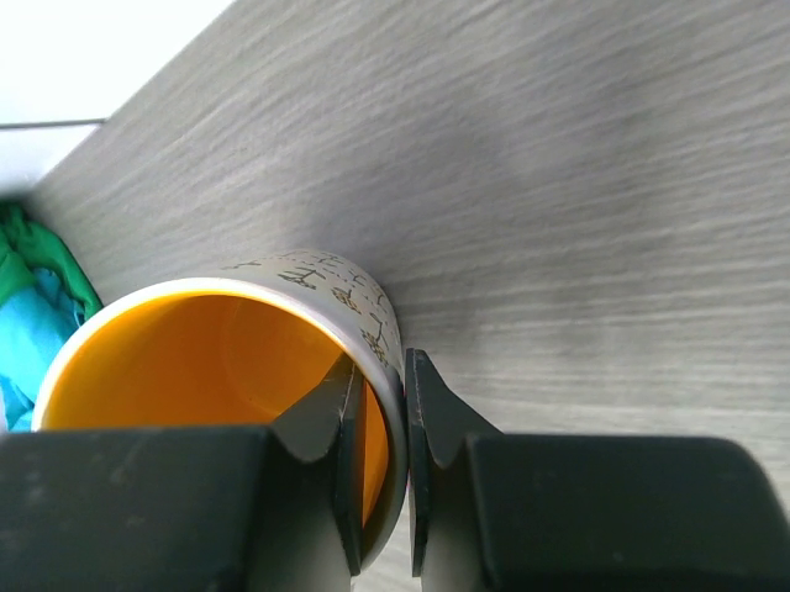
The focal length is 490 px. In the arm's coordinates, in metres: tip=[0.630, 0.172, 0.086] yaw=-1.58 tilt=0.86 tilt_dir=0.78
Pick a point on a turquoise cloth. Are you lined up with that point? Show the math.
Turquoise cloth: pixel (40, 317)
Where the gripper would land if it went straight down: (482, 306)
Gap right in the picture ~ -0.417 m
Gap up in the picture ~ -0.090 m
Picture right, in the arm's axes = (cos(yaw), sin(yaw)) = (cos(-1.58), sin(-1.58)) = (-0.009, -1.000)
Picture up, in the arm's axes = (-sin(yaw), cos(yaw)) = (1.000, -0.009)
Move = gap right * picture right + gap up * picture up = -0.417 * (-0.009, -1.000) + (-0.090) * (1.000, -0.009) = (-0.086, 0.418) m
Target = tip + move = (0.630, 0.172) + (-0.086, 0.418) = (0.544, 0.590) m
Length of the move = sqrt((-0.086)**2 + 0.418**2) = 0.427 m
Lined up (within 0.02 m)? 0.427 >= 0.02, so no
